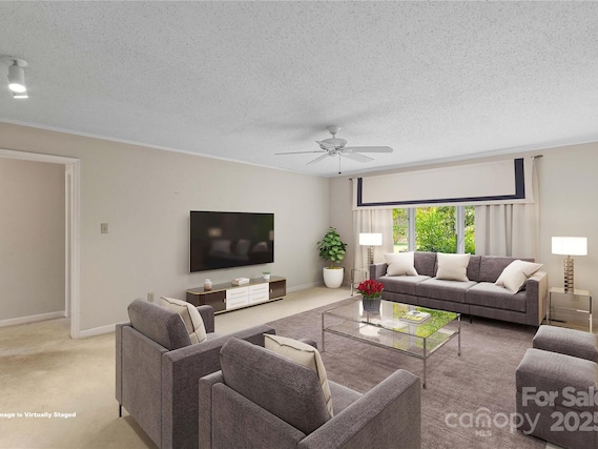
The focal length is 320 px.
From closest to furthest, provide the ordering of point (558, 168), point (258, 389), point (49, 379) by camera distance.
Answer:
1. point (258, 389)
2. point (49, 379)
3. point (558, 168)

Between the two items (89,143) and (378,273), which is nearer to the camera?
(89,143)

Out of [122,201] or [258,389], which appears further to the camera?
[122,201]

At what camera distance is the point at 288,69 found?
2.35 m

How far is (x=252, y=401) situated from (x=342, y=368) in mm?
1916

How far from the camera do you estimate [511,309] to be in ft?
13.7

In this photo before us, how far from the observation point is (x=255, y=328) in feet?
7.39

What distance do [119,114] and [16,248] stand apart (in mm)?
2890

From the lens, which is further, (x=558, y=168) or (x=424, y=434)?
(x=558, y=168)

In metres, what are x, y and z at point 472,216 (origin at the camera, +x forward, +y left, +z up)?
(5.57, -3.01, 0.15)

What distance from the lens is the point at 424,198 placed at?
597cm

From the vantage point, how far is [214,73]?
2.39 meters

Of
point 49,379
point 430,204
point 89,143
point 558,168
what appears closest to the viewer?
point 49,379

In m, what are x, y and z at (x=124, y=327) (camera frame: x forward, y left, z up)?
(2.26, 1.25, -0.74)

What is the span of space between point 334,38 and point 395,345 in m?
2.55

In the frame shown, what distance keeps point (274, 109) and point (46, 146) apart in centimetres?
274

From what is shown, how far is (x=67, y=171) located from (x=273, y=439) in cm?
494

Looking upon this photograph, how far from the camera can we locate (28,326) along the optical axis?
14.1 ft

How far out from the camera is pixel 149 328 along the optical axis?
2.03 meters

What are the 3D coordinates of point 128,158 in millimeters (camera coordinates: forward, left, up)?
(4285, 2311, 899)

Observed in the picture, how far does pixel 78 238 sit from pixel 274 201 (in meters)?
3.35

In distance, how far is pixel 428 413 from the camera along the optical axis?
237 centimetres

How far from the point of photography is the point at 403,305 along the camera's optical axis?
13.1 feet
